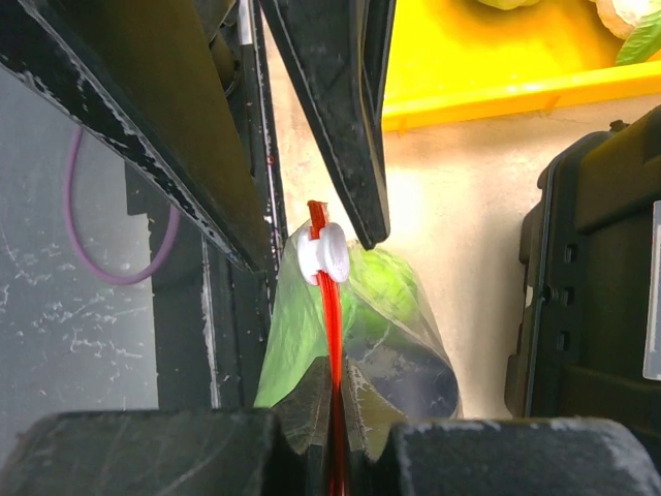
Q1. Give me the depth of the surface at 259,316.
A1. 37.6 cm

Q2. Give me the depth of the surface at 553,84.
A2. 32.4 cm

Q3. Give me the depth of the surface at 575,301.
A3. 23.2 cm

Q4. Give me the depth of the surface at 341,193.
A4. 9.3 cm

